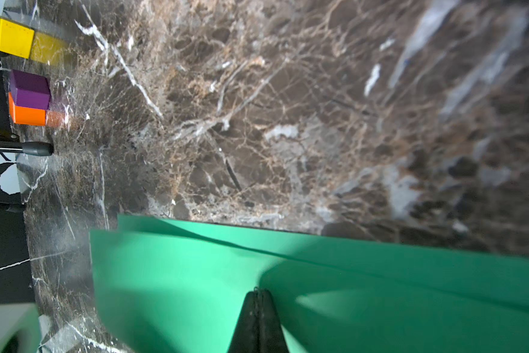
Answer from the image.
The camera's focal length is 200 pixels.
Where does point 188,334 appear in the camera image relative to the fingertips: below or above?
below
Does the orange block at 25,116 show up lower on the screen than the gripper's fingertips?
no
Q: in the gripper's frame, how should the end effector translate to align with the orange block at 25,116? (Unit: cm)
left by 29.9 cm / up by 4.4 cm
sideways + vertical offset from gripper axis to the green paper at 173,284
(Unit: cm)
left by 5.6 cm / down by 3.1 cm
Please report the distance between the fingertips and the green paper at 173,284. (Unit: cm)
about 7.1 cm
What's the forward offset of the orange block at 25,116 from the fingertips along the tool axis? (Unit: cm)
about 20.4 cm
